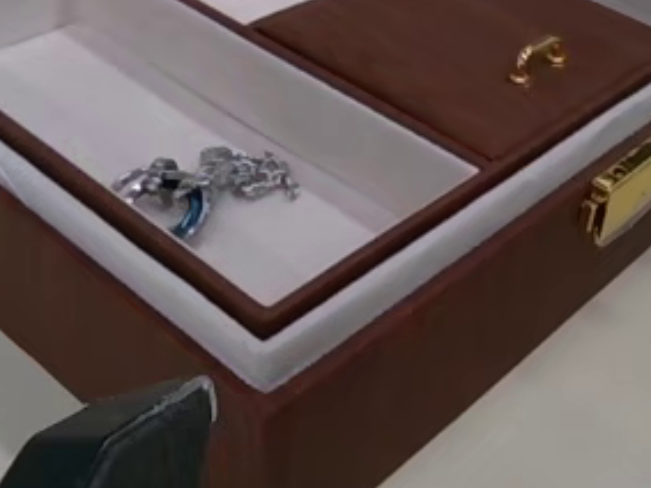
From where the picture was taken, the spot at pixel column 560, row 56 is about 8.8 in away.
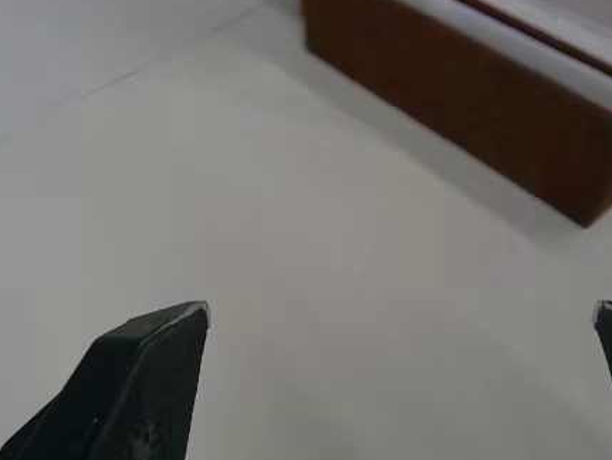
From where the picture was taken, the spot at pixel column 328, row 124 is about 10.5 in away.
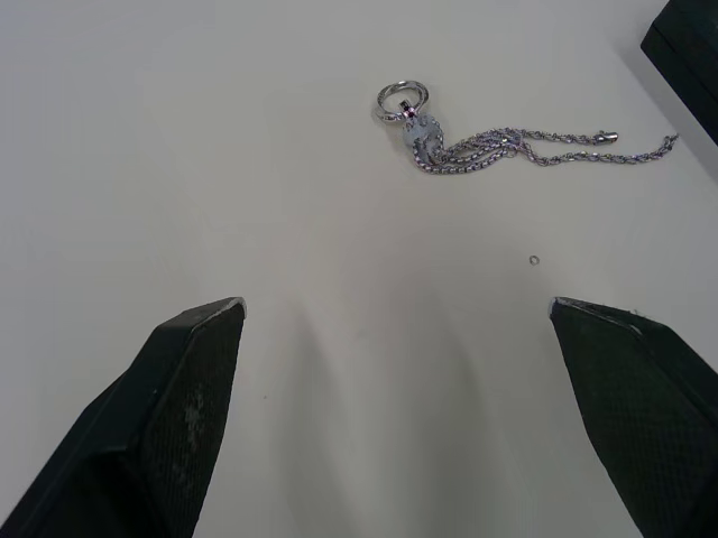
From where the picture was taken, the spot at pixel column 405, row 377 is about 5.2 in away.
